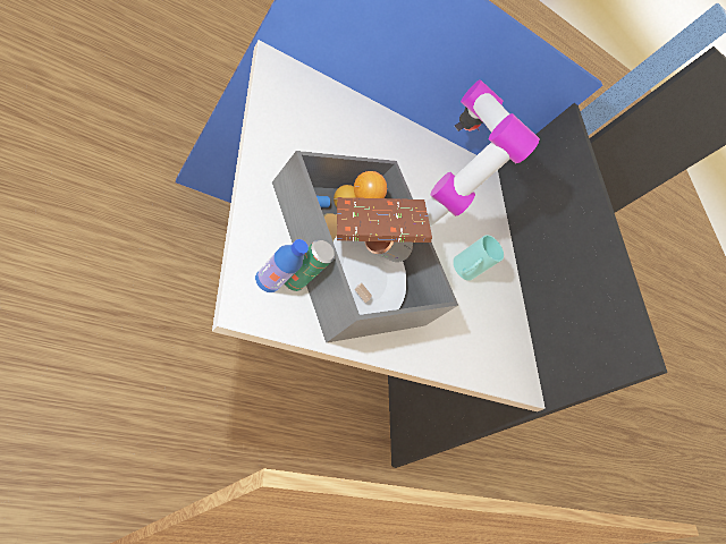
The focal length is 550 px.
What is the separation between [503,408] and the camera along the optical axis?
1567 mm

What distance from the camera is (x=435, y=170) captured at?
1680 millimetres

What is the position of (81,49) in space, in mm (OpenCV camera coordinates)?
(-1026, -811, 2002)

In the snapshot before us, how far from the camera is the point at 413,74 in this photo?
1.59m

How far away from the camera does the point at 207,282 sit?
1.84 meters

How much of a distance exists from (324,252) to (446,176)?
40.5 cm

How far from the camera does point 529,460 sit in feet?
7.61

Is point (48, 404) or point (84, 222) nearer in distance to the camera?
point (48, 404)

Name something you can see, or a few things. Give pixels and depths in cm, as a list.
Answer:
- book (382, 220): 118.8 cm
- bottle (281, 266): 104.7 cm
- can (311, 264): 107.7 cm
- mug (478, 257): 144.5 cm

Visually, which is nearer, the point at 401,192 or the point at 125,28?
the point at 401,192

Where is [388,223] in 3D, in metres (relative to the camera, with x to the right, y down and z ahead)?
(0.055, -0.103, 1.180)

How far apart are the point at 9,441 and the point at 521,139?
4.552ft

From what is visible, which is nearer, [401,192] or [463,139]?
[401,192]

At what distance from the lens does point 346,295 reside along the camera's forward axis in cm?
108.0

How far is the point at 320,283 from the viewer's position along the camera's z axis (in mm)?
1145

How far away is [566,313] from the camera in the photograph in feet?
4.85

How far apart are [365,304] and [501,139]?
463 millimetres

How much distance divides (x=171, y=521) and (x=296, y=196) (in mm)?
665
